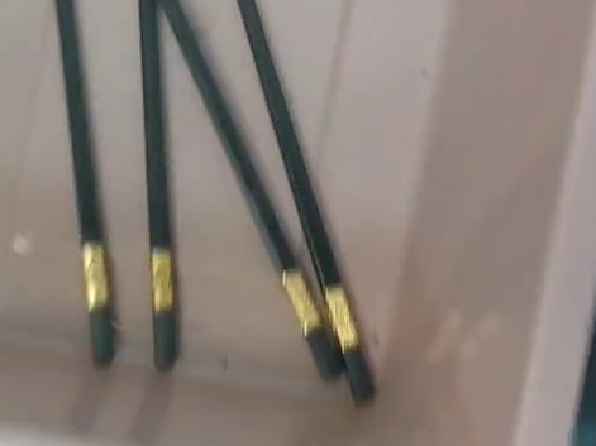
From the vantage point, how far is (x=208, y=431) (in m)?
0.327

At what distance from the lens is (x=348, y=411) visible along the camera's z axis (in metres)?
0.381

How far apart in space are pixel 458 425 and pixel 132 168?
13.8 cm

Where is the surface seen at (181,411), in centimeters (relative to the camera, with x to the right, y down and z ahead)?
(-3.5, 5.7, 34.2)

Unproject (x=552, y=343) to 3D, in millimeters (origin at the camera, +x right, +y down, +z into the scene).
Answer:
(67, 32, 315)

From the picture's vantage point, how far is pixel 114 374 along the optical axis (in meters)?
0.368

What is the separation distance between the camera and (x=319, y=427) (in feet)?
1.165

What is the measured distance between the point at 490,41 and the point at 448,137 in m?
0.034

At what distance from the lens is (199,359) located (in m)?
0.386

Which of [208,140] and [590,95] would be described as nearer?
[590,95]

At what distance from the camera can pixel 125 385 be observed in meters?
0.358

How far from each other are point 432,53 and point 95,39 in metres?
0.116

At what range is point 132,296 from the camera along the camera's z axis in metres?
0.384

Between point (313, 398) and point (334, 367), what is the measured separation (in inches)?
0.51

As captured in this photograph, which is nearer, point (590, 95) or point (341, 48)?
point (590, 95)

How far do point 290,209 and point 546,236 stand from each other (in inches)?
3.90

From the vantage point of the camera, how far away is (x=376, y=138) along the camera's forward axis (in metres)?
0.401

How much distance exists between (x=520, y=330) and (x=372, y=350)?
79 mm

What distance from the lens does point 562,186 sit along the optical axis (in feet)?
1.053

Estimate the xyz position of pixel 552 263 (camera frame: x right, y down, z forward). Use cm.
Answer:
(6.7, 1.1, 31.8)
